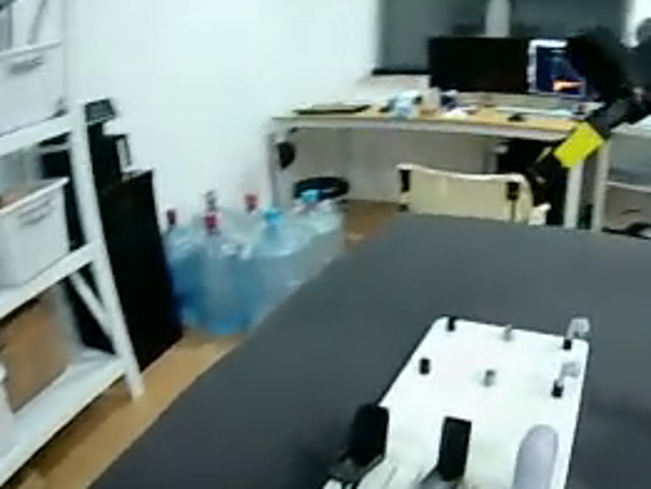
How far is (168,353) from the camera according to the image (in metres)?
2.048

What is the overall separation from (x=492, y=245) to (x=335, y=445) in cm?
45.5

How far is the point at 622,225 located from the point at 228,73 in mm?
2176

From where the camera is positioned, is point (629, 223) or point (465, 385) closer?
point (465, 385)

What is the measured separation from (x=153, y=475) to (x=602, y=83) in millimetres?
513

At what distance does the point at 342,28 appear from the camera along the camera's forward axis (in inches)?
127.94

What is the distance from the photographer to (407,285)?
63.4cm

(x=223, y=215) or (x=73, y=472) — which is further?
(x=223, y=215)

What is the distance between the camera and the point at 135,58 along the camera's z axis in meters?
2.108

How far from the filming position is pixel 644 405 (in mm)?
368

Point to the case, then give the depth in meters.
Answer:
(532, 472), 0.263 meters

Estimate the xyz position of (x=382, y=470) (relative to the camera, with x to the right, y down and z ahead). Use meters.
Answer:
(0.036, 0.157, 0.342)

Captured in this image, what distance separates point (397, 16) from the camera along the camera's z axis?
3215 millimetres

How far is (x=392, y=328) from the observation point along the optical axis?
1.775 feet

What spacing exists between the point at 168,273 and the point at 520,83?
1955 mm

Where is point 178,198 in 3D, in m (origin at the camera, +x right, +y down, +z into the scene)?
(-0.710, -0.236, 2.451)

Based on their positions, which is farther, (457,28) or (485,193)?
(457,28)

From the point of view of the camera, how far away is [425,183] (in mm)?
1732
